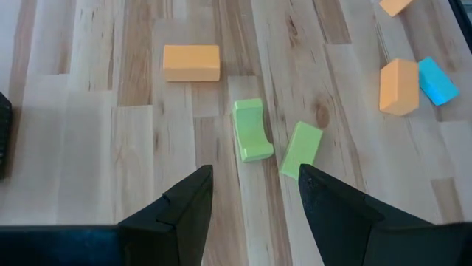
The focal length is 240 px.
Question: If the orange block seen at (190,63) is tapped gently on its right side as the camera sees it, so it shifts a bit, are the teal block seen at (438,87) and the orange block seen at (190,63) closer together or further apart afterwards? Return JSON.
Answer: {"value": "further apart"}

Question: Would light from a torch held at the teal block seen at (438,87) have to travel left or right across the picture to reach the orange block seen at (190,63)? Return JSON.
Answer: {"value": "left"}

